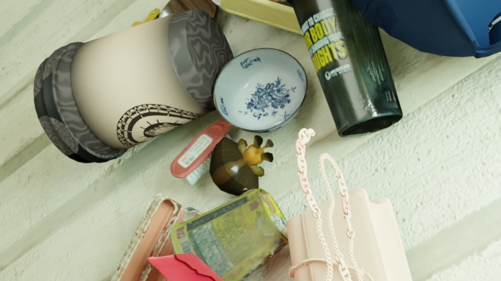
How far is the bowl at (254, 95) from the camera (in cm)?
84.5
